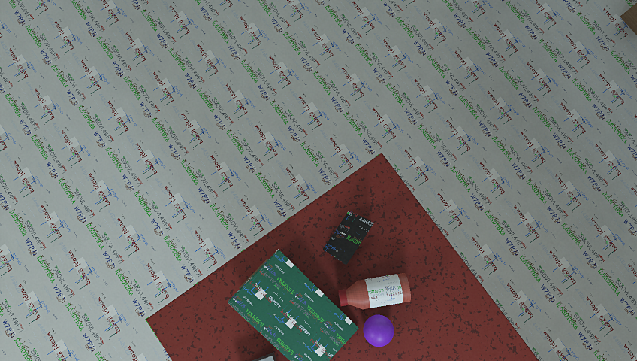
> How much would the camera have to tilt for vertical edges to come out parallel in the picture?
80°
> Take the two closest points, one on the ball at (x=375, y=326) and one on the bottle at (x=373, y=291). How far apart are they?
0.5 inches
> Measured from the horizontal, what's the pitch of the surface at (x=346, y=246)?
48°
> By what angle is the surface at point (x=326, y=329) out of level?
16°
